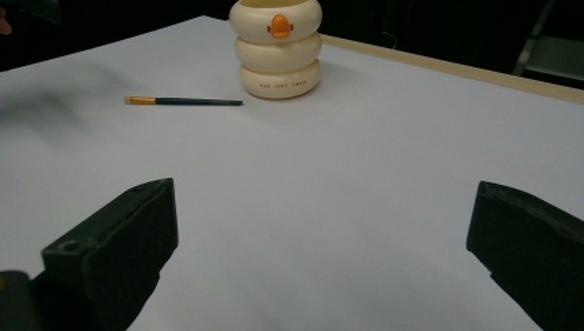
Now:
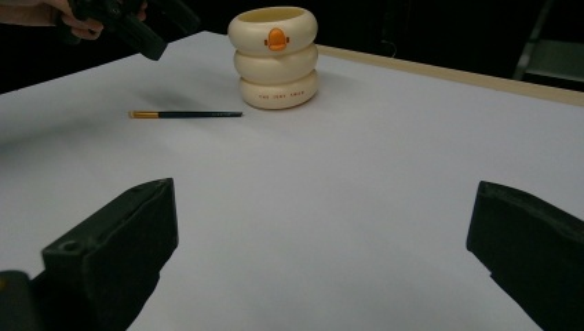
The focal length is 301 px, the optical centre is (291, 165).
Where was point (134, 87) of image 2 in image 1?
[130, 72]
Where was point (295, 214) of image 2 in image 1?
[296, 207]
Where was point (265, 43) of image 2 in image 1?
[268, 30]
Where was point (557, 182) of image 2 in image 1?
[561, 182]
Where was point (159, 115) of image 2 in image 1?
[156, 101]
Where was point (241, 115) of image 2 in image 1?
[241, 104]
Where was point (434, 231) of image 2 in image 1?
[437, 228]
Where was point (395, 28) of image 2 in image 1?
[397, 19]
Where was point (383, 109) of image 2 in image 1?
[386, 102]
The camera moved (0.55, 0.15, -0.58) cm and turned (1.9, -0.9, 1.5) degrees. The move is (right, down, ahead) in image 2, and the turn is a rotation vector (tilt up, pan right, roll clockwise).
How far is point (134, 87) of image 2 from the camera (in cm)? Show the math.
In image 1: (130, 72)
Lens distortion: small
With the camera's turn undone = (130, 72) rotated by (-1.9, 0.9, -1.5) degrees = (135, 88)
Parallax in x = 135 - 134 = 1 px, too small to triangulate
Depth by eye ≈ 46.6 cm
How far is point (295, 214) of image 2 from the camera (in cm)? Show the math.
In image 1: (296, 207)
Lens distortion: small
With the camera's turn undone = (296, 207) rotated by (-1.9, 0.9, -1.5) degrees = (302, 217)
Parallax in x = 302 - 295 = 7 px, too small to triangulate
Depth by eye ≈ 23.3 cm
